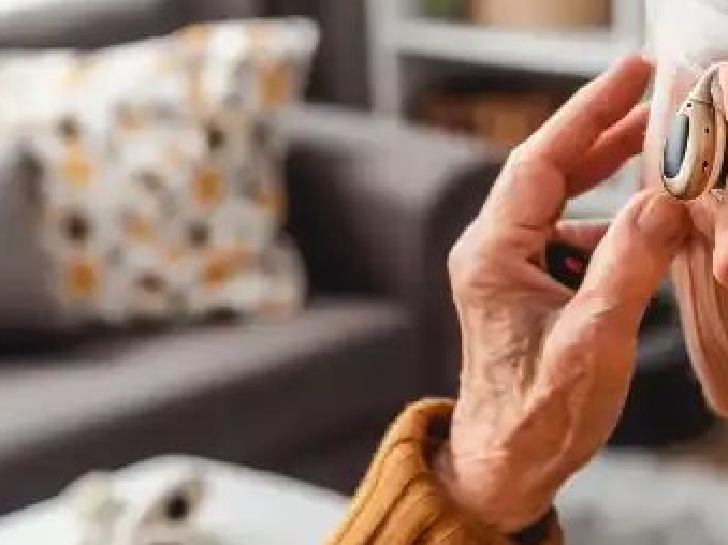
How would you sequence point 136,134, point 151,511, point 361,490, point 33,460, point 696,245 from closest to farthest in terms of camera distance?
point 696,245
point 361,490
point 151,511
point 33,460
point 136,134

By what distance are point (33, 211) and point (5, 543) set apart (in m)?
0.90

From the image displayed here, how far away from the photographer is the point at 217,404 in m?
2.28

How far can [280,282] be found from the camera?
2.54 meters

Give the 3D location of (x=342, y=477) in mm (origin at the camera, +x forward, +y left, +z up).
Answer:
(2469, 30, -298)

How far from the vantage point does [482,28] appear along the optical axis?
3.49 m

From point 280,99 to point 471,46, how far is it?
0.98 meters

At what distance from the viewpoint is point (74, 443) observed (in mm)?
2135

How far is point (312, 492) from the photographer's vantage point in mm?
1732

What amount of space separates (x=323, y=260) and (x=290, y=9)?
1.16 m

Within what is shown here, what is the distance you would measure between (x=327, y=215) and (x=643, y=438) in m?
0.73

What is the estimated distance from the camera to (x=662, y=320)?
303 centimetres

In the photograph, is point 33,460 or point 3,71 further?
point 3,71

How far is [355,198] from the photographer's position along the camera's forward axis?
2.62 m

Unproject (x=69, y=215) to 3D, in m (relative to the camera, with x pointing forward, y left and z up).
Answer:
(2.46, 0.42, 0.08)

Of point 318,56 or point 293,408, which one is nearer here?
point 293,408

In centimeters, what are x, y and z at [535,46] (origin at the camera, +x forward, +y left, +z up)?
(338, -35, 46)

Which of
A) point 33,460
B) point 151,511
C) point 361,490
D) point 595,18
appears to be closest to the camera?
point 361,490

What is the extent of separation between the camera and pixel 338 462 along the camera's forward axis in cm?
247

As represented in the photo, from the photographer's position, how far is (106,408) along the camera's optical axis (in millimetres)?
2188

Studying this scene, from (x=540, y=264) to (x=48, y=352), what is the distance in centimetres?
152

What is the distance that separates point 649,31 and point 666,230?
0.10 meters

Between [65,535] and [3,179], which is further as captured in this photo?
[3,179]
